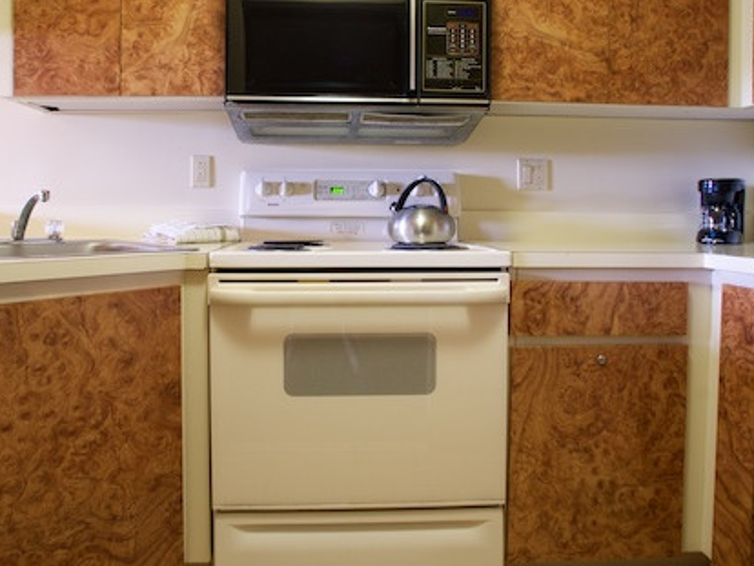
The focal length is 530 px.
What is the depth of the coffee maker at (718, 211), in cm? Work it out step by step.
Edges: (721, 178), (721, 244)
True span ≈ 21.3 cm
Span in the image = 244 − 178 = 66 px
Depth = focal length × true span ÷ span in the image = 530 × 21.3 ÷ 66 = 171.0 cm
